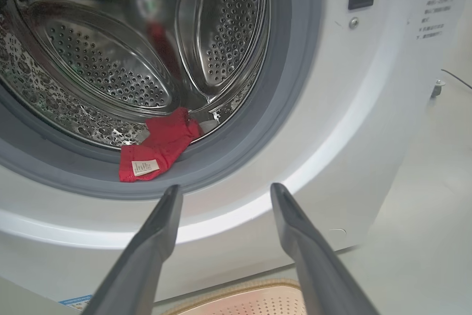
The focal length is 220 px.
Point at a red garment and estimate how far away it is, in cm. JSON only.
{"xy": [174, 130], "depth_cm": 37.1}
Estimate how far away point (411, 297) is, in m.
0.429
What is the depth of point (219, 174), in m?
0.259
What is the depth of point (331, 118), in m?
0.209
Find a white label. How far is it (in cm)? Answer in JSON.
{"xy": [143, 167], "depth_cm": 28.1}
